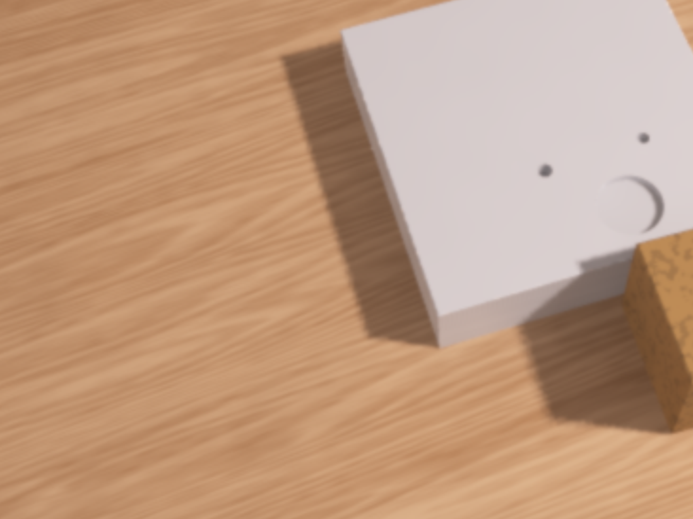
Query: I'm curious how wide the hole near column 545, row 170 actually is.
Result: 7 millimeters
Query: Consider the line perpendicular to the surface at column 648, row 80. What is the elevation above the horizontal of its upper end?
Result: 90 deg
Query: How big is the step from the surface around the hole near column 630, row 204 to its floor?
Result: 4 millimeters
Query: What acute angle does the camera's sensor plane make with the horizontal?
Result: 28 deg
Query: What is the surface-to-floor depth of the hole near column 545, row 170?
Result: 7 millimeters
